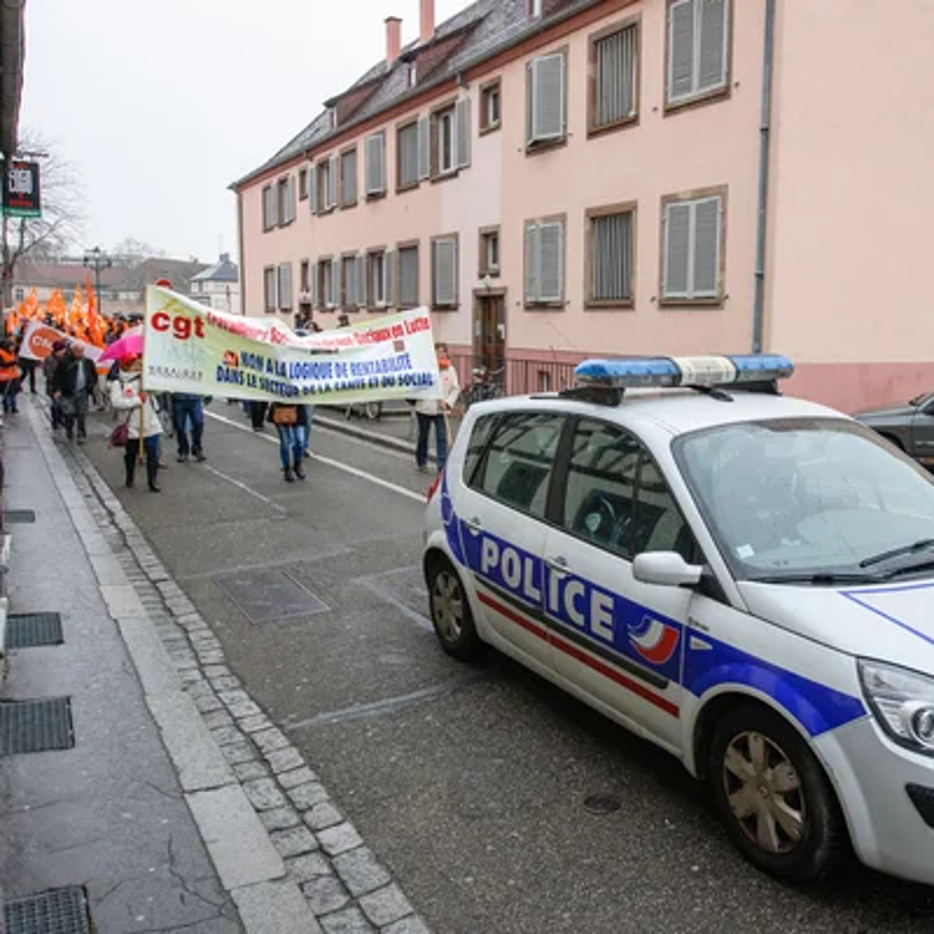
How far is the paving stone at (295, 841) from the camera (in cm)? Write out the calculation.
Edges: (274, 845), (312, 836)
True size ≈ 16.1 cm
Size in pixels = √((312 - 274)² + (845 - 836)²) = 39 px
Focal length ≈ 990 px
Depth = focal length · true size / size in pixels = 990 · 16.1 / 39 = 408.7 cm
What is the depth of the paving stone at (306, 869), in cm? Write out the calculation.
Edges: (284, 859), (334, 877)
True size ≈ 20.8 cm
Size in pixels = √((334 - 284)² + (877 - 859)²) = 53 px
Depth = focal length · true size / size in pixels = 990 · 20.8 / 53 = 388.5 cm
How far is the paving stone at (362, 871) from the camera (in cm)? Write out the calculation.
Edges: (349, 851), (373, 891)
True size ≈ 18.0 cm
Size in pixels = √((373 - 349)² + (891 - 851)²) = 47 px
Depth = focal length · true size / size in pixels = 990 · 18.0 / 47 = 379.1 cm
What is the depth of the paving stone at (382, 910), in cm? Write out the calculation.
Edges: (364, 914), (405, 897)
True size ≈ 16.1 cm
Size in pixels = √((405 - 364)² + (914 - 897)²) = 44 px
Depth = focal length · true size / size in pixels = 990 · 16.1 / 44 = 362.3 cm
